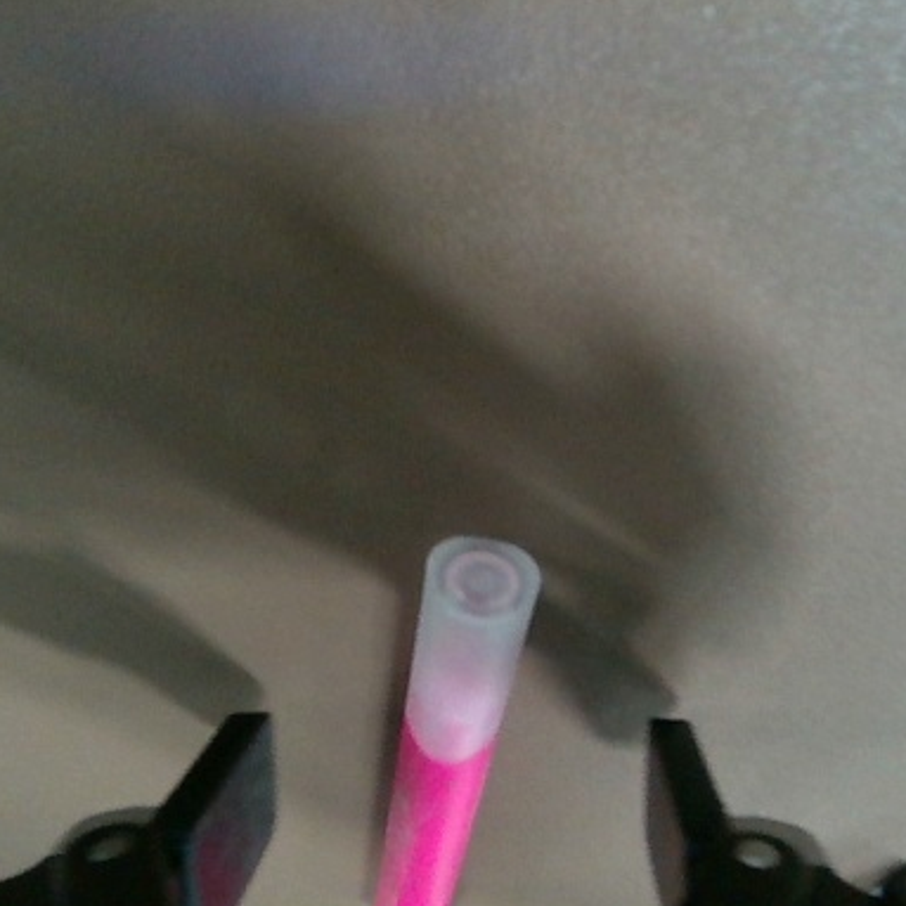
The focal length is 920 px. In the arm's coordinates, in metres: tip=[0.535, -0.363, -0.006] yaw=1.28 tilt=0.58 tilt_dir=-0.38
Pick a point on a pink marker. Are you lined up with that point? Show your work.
Pink marker: pixel (434, 833)
Spot straight below the gripper: (457, 796)
Offset right in the image: about -0.004 m
Offset up in the image: about -0.005 m
Image right, in the arm's axes = (cos(yaw), sin(yaw)) = (cos(1.28), sin(1.28)) = (0.287, 0.958)
Image up, in the arm's axes = (-sin(yaw), cos(yaw)) = (-0.958, 0.287)
Move = offset right * image right + offset up * image up = -0.004 * (0.287, 0.958) + (-0.005) * (-0.958, 0.287) = (0.004, -0.005) m
New position = tip + move = (0.535, -0.363) + (0.004, -0.005) = (0.539, -0.368) m
Length of the move = sqrt(0.004^2 + (-0.005)^2) = 0.006 m
Lined up (within 0.02 m)? 0.006 < 0.02, so yes
